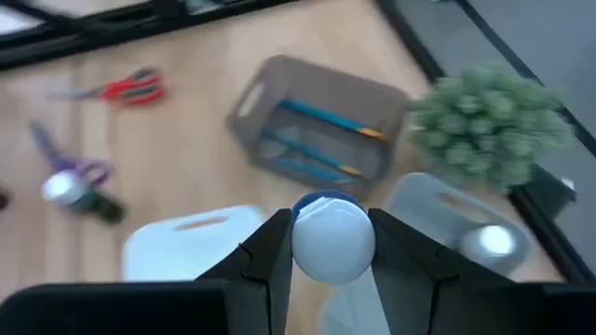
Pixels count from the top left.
Estimate, in the real 3D scene, the distance from the surface at (542, 154) to the bottle seen at (334, 236).
a) 43.6 centimetres b) 29.8 centimetres c) 20.4 centimetres
b
In terms of depth, which comes first from the camera: the surface at (542, 154) or the bottle seen at (334, 236)?
a) the surface at (542, 154) b) the bottle seen at (334, 236)
b
Q: distance between the surface at (190, 100) and the surface at (527, 219)?
a) 50.0 centimetres b) 104.1 centimetres
a
the surface at (117, 185) further than 30 centimetres from cam
a) Yes b) No
a
How far away does the surface at (285, 192) sit from the point where this was shot?
a) 39.8 centimetres b) 25.1 centimetres
a
How far into the scene is the surface at (129, 72), counting from the camera?
a) 7.8 centimetres b) 27.2 centimetres c) 50.6 centimetres d) 14.6 centimetres
c
how far apart the surface at (285, 192) and the surface at (129, 72)
a) 35.1 centimetres b) 59.6 centimetres
a
The surface at (527, 219) or the surface at (101, 41), which one's closer?
a) the surface at (527, 219) b) the surface at (101, 41)
a
